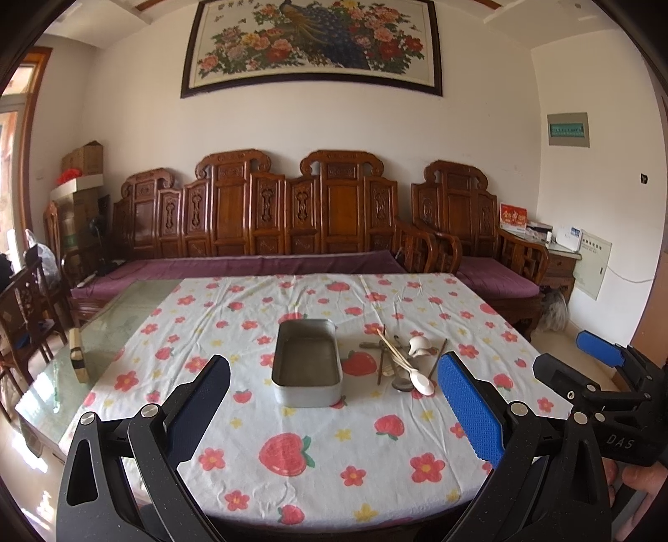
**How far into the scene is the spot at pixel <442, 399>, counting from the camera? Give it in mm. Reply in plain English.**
Relative to the camera, the spot at pixel <442, 399> sits at a depth of 416 mm.

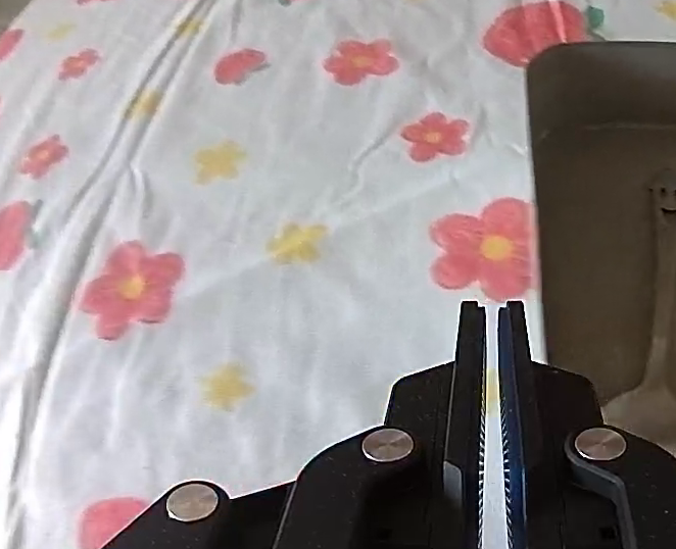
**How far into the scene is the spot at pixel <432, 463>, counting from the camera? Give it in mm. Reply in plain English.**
Relative to the camera, the spot at pixel <432, 463> sits at a depth of 88 mm.

